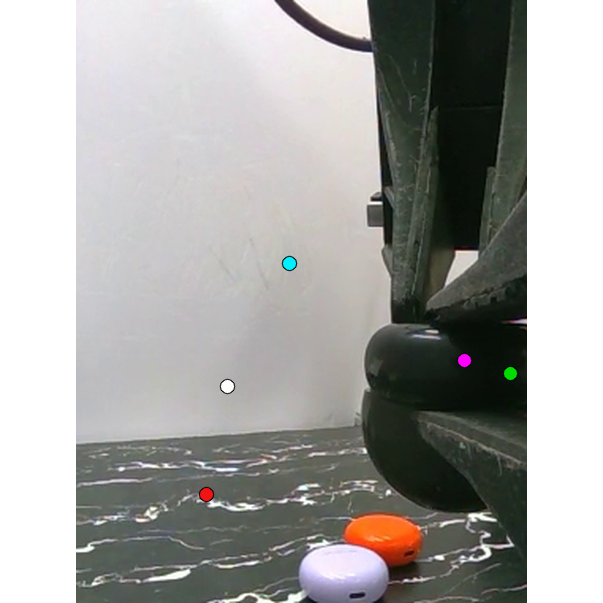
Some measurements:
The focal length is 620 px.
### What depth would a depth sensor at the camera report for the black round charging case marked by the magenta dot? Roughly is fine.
0.13m

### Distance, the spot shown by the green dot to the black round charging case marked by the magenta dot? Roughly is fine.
0.01m

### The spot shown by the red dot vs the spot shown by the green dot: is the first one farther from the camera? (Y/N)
Y

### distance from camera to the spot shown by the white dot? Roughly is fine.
0.76m

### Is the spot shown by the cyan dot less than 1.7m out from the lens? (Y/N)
Y

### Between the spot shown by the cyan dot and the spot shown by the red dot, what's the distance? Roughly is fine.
0.36m

